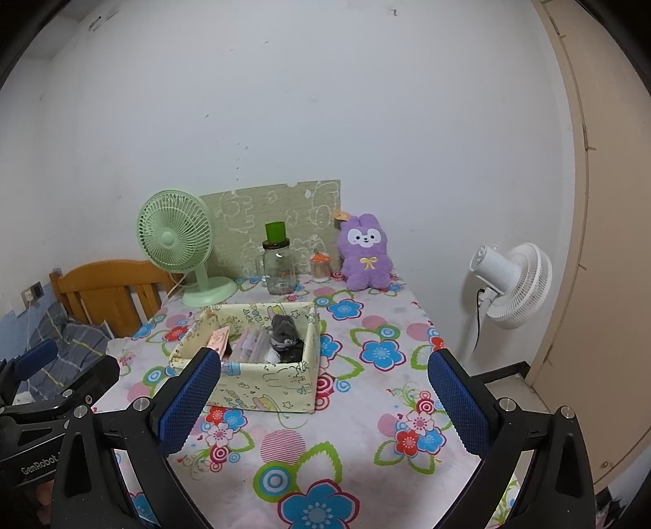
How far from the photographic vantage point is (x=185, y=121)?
0.59m

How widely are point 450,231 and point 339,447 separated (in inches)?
28.75

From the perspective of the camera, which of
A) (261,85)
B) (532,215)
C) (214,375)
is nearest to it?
(214,375)

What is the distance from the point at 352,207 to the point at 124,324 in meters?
1.06

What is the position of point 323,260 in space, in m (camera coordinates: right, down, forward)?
(-0.001, -0.050, 0.676)

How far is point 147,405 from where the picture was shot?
0.200 feet

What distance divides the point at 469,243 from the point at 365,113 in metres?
0.55

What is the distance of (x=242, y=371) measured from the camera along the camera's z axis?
0.912 feet

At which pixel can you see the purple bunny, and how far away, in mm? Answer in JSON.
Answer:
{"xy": [365, 254], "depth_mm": 645}

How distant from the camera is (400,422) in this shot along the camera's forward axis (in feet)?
0.93

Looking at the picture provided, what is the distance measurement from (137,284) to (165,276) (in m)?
0.17

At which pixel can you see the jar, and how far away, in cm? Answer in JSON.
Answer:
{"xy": [279, 269], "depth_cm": 64.3}

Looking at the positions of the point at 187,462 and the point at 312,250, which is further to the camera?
the point at 312,250

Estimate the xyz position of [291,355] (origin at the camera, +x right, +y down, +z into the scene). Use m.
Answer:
(-0.047, 0.113, 0.356)

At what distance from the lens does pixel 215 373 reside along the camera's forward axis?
10.1 centimetres

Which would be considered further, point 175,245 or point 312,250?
point 312,250

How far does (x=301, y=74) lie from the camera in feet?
1.81

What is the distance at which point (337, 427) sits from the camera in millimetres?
289

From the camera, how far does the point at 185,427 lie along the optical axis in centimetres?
6.9
